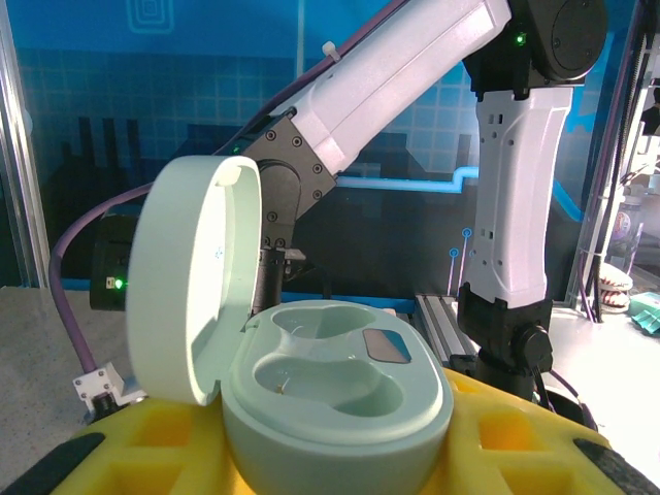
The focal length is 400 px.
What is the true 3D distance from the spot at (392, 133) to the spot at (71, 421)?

59 centimeters

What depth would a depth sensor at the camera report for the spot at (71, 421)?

41 centimeters

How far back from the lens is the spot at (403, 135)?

68 centimeters

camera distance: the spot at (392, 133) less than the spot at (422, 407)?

no

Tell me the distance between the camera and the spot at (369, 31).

29 centimeters

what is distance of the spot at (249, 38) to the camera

65 centimeters

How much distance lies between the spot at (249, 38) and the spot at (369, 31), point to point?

43 centimeters

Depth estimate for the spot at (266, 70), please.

66 centimeters

